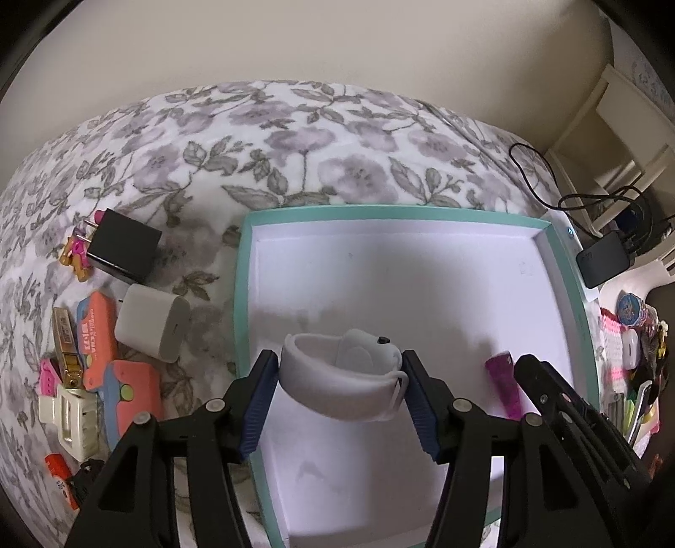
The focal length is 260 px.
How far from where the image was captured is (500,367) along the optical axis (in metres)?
0.150

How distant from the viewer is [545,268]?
0.676 ft

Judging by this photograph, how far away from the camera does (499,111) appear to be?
30.0 centimetres

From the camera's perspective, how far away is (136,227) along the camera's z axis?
136 mm

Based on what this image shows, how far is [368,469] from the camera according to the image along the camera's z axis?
0.423 ft

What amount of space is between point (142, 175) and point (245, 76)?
22.3cm

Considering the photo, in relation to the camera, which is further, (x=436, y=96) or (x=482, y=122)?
(x=482, y=122)

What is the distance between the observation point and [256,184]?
195 millimetres

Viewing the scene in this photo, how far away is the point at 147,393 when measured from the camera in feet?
0.378

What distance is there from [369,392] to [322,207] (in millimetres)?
113

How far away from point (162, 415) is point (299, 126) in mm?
282

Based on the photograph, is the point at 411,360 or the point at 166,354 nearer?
the point at 411,360

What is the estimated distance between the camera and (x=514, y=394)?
0.141m

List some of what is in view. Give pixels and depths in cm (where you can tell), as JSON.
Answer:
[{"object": "teal-rimmed tray", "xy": [243, 295], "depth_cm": 13.6}, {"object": "white hair clip", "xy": [68, 417]}, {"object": "black charger", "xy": [122, 248], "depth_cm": 12.7}, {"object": "white smartwatch", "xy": [338, 380], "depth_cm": 9.3}, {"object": "white charger", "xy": [152, 329], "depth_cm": 12.2}]

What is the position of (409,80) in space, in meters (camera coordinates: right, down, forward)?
(0.109, -0.314, 0.282)

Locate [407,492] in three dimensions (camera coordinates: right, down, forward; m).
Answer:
(0.045, 0.130, 0.124)

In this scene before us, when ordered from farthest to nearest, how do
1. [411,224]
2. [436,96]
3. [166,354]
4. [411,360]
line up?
1. [436,96]
2. [411,224]
3. [166,354]
4. [411,360]

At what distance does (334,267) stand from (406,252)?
0.182 ft
